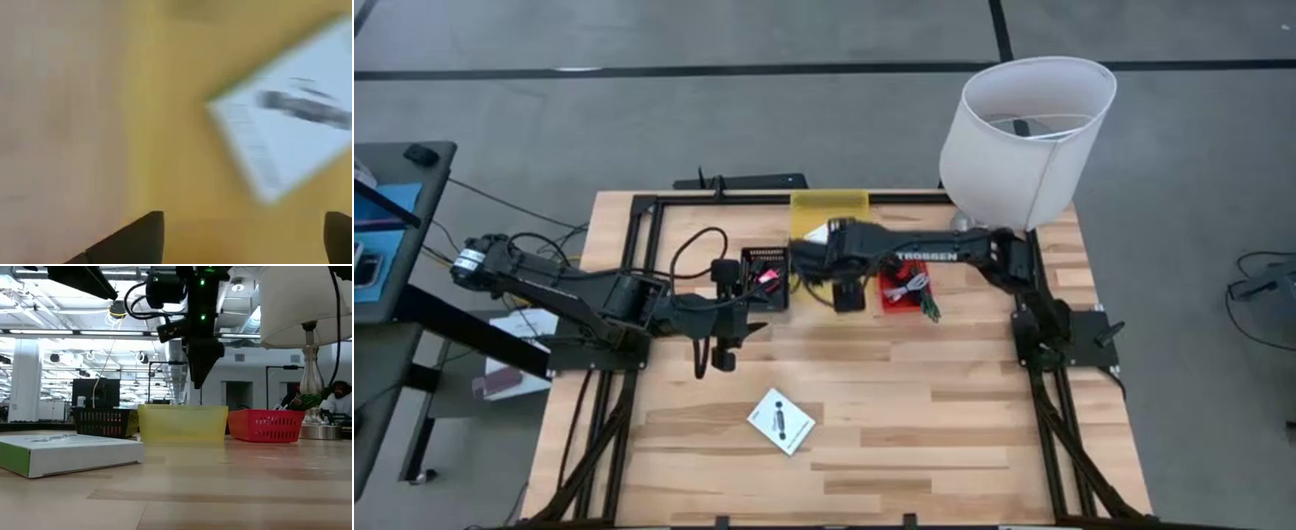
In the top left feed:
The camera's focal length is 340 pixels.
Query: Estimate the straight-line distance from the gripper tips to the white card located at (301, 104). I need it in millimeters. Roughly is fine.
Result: 133 millimeters.
